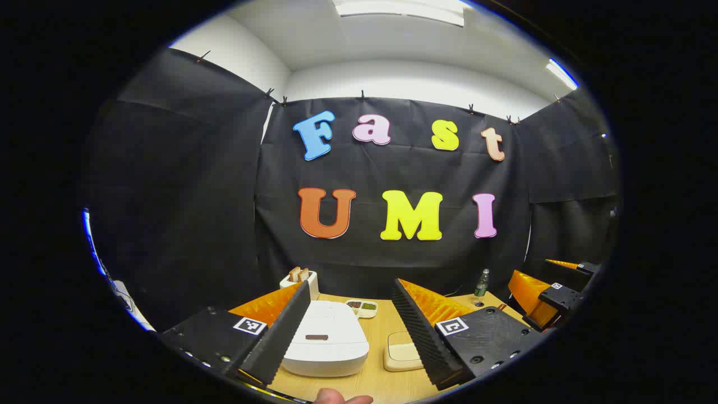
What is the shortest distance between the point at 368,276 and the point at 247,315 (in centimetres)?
92.4

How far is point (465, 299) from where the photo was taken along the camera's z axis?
26.85 inches

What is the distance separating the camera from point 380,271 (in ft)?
2.985

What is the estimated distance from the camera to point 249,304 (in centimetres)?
8.4

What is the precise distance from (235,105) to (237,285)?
1.131m

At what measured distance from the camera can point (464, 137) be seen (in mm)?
900

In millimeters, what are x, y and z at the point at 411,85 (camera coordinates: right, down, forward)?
(409, -1050, 1049)

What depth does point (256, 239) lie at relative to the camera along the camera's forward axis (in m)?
0.901

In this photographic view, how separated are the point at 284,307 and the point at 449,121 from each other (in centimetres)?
123.9

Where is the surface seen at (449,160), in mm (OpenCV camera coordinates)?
(529, -288, 918)

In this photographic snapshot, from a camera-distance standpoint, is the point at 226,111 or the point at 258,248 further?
the point at 258,248

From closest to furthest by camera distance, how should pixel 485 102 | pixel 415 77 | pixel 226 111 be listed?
pixel 226 111
pixel 485 102
pixel 415 77

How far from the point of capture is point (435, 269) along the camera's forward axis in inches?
34.54

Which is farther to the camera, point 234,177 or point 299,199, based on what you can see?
point 299,199

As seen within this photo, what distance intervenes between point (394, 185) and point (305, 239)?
23.16 inches

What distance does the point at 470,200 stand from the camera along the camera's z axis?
0.873m

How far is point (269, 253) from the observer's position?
0.933m

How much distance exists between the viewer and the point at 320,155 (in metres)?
0.981

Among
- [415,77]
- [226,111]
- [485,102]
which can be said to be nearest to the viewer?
[226,111]

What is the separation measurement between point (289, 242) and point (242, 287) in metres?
0.437

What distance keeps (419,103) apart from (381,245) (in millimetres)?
1041

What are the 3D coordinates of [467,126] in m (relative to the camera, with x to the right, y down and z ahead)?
(0.703, -0.571, 0.896)
